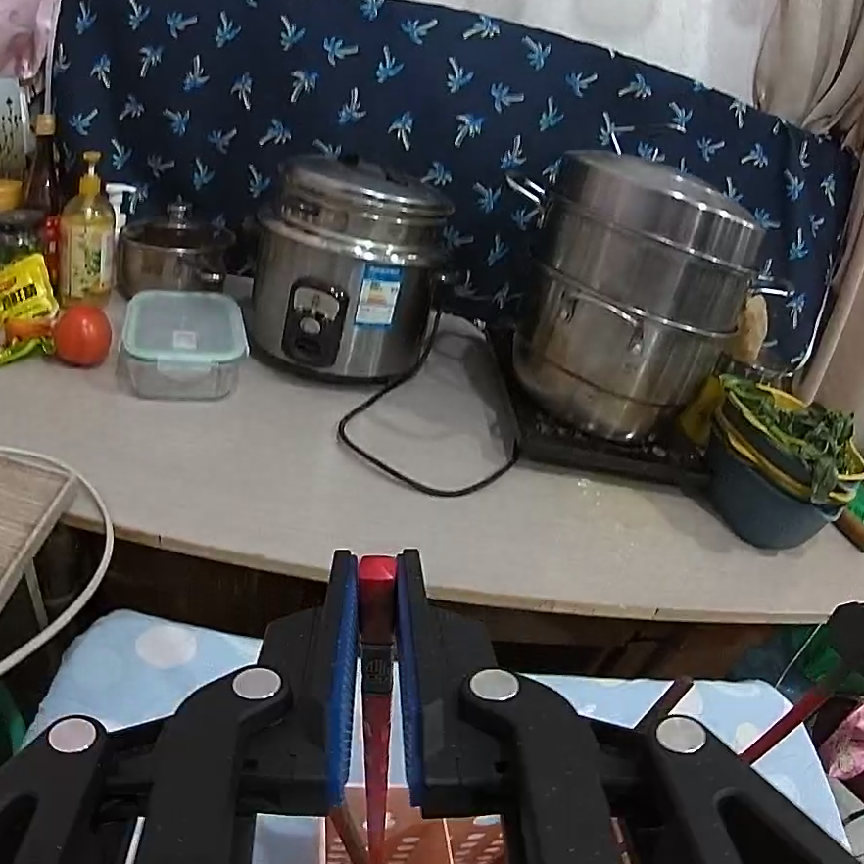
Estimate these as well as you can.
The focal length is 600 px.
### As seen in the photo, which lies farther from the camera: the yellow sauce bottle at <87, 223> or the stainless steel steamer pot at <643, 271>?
the yellow sauce bottle

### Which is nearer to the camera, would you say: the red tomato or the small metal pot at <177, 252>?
the red tomato

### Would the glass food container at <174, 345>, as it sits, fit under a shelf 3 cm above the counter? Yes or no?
no

